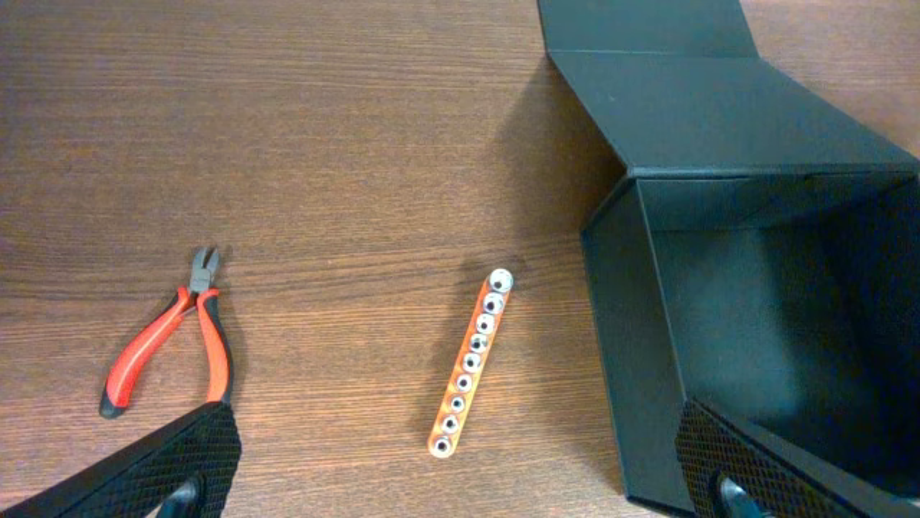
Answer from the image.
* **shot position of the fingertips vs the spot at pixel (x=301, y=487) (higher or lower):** higher
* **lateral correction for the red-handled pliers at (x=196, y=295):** left
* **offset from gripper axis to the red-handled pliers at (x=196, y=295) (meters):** left 0.163, then down 0.074
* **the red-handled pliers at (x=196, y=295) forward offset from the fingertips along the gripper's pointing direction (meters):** 0.176
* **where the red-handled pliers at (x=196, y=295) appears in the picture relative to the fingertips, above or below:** above
